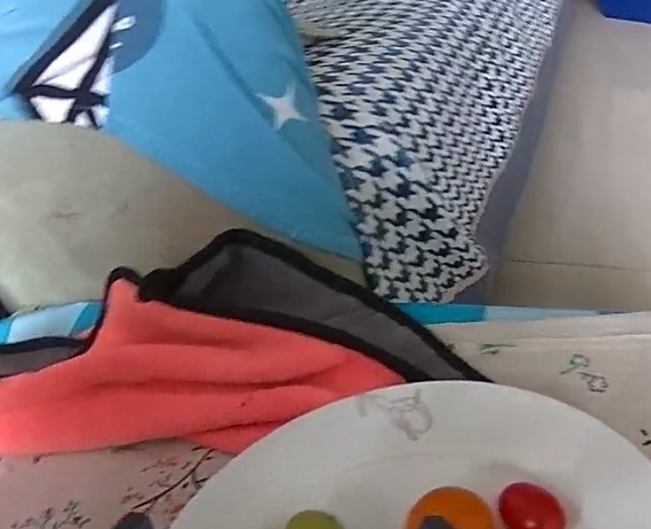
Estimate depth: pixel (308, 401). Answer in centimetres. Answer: 28.8 cm
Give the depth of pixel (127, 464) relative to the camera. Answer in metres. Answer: 0.304 m
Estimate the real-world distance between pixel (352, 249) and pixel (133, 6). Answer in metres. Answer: 0.185 m
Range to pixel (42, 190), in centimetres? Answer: 40.4 cm
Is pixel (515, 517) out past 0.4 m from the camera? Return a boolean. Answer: false
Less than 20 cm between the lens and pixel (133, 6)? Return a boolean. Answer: false
